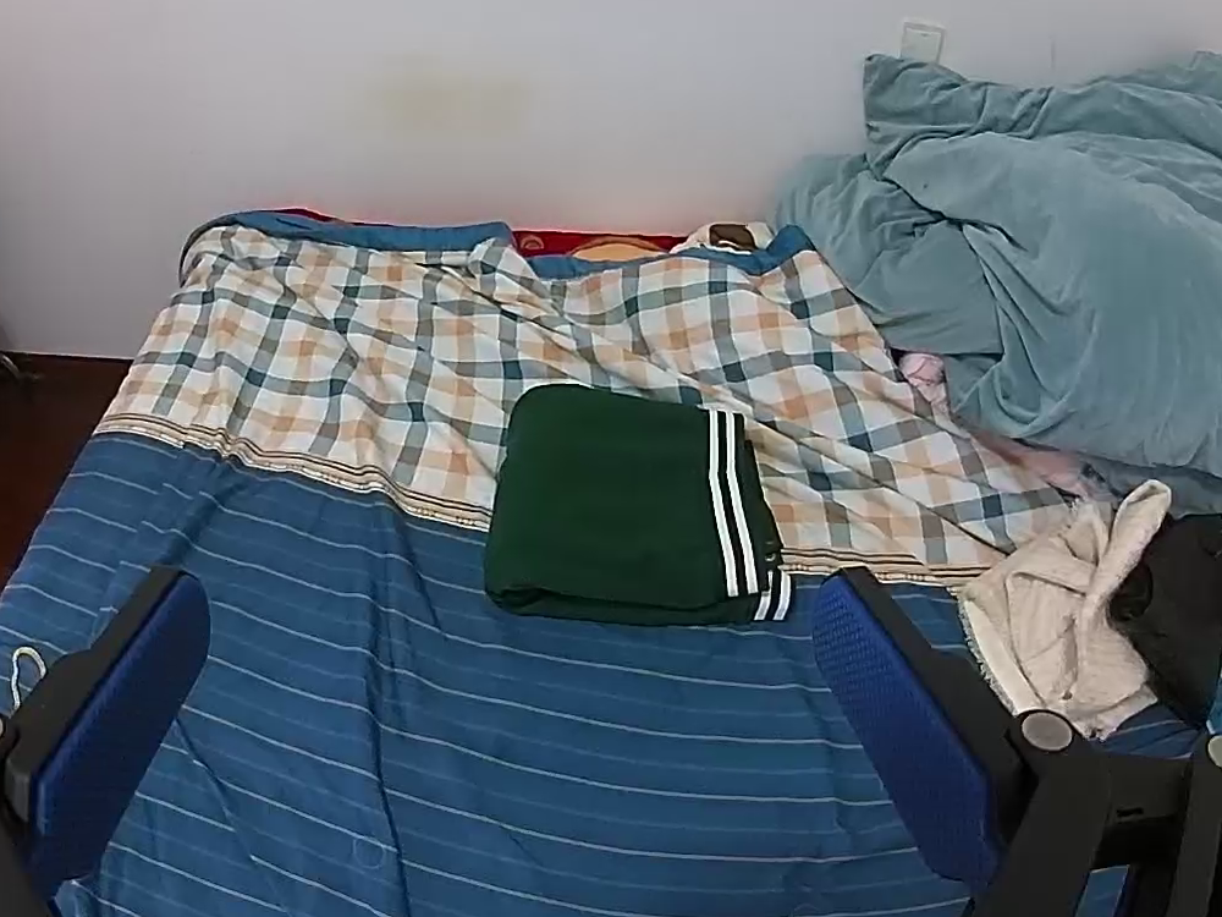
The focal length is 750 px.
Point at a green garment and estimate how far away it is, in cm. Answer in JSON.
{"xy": [633, 514], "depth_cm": 76.3}
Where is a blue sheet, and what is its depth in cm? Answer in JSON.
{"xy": [593, 867], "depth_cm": 53.9}
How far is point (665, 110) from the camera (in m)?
1.134
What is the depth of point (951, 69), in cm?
100.2
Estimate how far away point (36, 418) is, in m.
1.469
